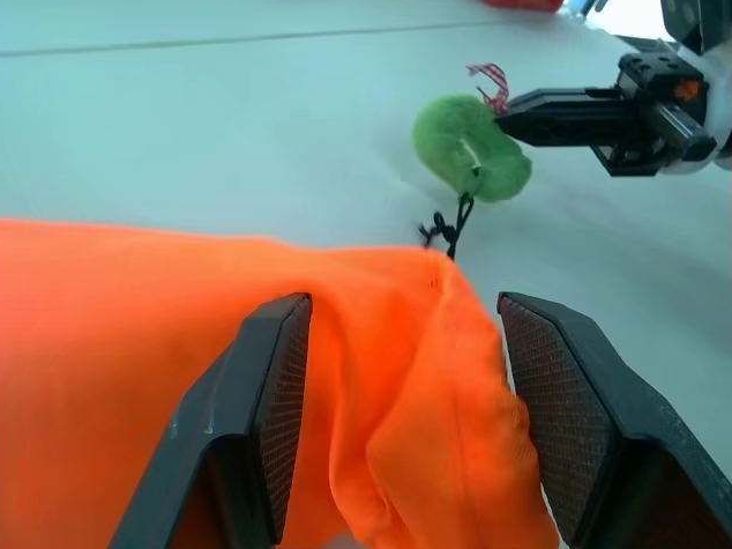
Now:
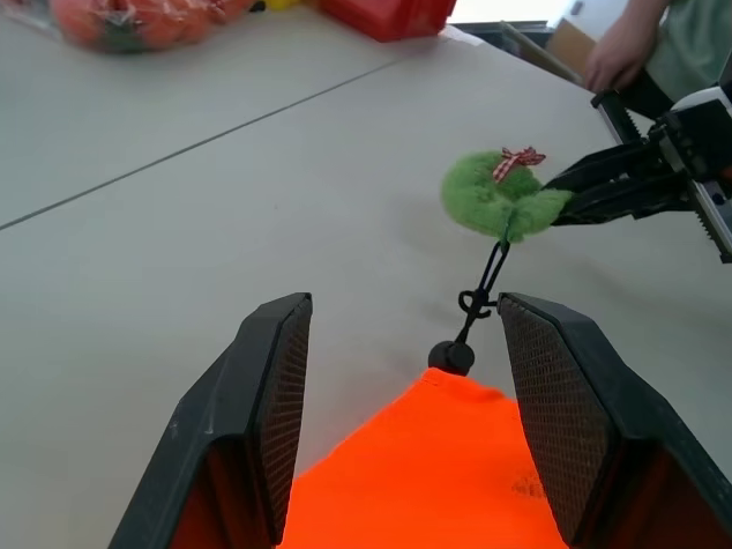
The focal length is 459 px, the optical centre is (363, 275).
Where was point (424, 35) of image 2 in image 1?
[538, 9]
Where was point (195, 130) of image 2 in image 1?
[299, 24]
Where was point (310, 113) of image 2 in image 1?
[398, 37]
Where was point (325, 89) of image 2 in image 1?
[420, 25]
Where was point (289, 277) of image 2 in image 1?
[330, 124]
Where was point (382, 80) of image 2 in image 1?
[478, 31]
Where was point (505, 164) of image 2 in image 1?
moved
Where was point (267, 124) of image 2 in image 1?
[358, 35]
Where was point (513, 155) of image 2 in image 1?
moved
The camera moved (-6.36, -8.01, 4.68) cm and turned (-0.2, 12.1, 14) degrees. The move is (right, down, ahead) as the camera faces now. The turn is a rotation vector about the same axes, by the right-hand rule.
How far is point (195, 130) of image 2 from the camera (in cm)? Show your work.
Same point in image 1: (299, 24)
Lens distortion: small
With the camera's turn undone = (299, 24) rotated by (0.2, -12.1, -14) degrees = (131, 41)
Disparity in y = 41 - 130 = -89 px
Pixels from centre = 41 - 275 = -234 px
Depth = (focal length · move down - pixels from centre · move ahead) / disparity = (459 · (-8.01) - (-234) · 4.68) / (-89) = (-3676.59 - (-1095.12)) / (-89) = -2581.47 / (-89) = 29.0 cm
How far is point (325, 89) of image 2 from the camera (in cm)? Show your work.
Same point in image 1: (420, 25)
Lens distortion: small
With the camera's turn undone = (420, 25) rotated by (0.2, -12.1, -14) degrees = (260, 26)
Disparity in x = 260 - 325 = -65 px
Pixels from centre = 260 - 363 = -103 px
Depth = (focal length · move right - pixels from centre · move ahead) / disparity = (459 · (-6.36) - (-103) · 4.68) / (-65) = (-2919.24 - (-482.04)) / (-65) = -2437.2 / (-65) = 37.5 cm
